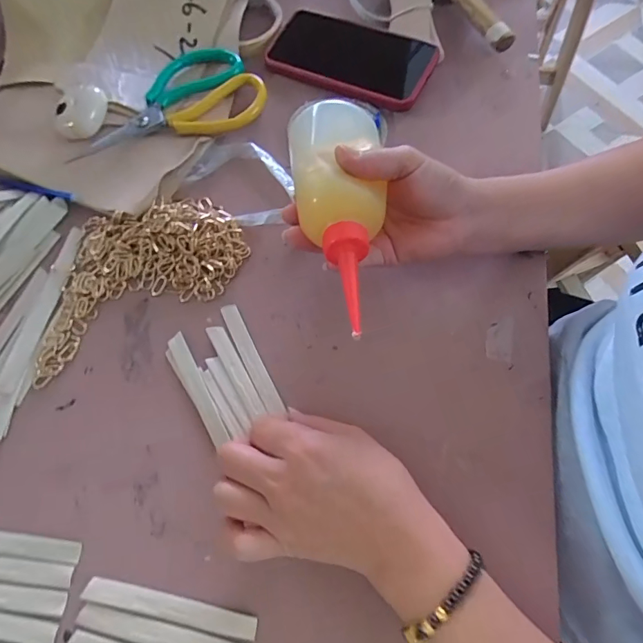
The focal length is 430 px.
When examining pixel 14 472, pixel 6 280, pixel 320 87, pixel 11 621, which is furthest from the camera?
pixel 320 87

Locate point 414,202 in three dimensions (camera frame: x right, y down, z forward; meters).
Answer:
(0.067, -0.086, 0.311)

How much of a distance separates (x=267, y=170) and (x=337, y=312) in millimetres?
159

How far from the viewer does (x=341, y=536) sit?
0.24 meters

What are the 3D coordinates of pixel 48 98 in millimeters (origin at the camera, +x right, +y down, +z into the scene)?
(-263, -215, 415)

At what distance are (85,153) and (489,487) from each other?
436mm

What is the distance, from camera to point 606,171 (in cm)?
32.5

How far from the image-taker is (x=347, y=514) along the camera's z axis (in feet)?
0.77

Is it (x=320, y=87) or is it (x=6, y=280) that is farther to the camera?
(x=320, y=87)

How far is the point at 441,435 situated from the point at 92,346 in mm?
282

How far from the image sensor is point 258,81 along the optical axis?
429mm

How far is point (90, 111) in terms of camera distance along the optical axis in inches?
15.93

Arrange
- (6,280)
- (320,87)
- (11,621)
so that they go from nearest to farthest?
(11,621), (6,280), (320,87)

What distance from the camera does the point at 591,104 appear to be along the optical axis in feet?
4.06

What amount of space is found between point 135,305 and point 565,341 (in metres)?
0.35

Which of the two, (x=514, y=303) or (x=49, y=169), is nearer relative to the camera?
(x=514, y=303)

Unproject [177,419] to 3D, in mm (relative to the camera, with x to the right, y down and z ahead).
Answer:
(-107, 73, 319)

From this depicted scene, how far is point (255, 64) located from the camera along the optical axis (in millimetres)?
470

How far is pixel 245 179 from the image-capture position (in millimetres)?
402

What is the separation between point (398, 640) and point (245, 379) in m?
0.20

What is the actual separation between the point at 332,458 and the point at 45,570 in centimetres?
21.3

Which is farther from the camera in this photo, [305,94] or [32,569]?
[305,94]

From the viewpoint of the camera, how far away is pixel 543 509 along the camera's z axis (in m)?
0.30
